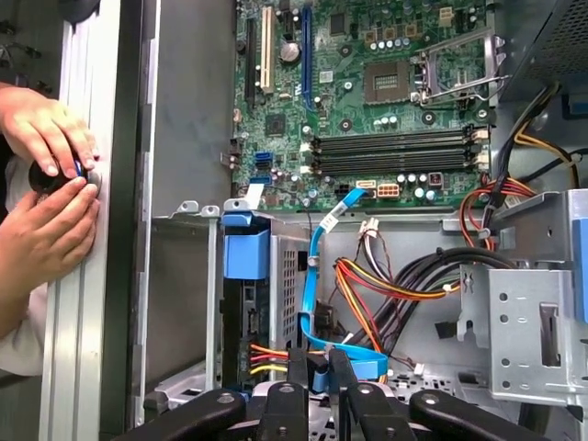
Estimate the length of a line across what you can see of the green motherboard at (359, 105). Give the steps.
Real span ≈ 24.1 cm
Opposite edges: (235, 105), (486, 105)
Apparent span = 486 − 235 = 251 px
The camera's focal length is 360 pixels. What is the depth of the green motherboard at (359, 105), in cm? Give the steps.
Depth = focal length × real span ÷ apparent span = 360 × 24.1 ÷ 251 = 34.6 cm
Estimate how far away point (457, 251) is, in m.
0.266
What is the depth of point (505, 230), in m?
0.271
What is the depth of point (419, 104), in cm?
32.9
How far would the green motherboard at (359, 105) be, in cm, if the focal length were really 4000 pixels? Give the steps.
Depth = focal length × real span ÷ apparent span = 4000 × 24.1 ÷ 251 = 384.1 cm
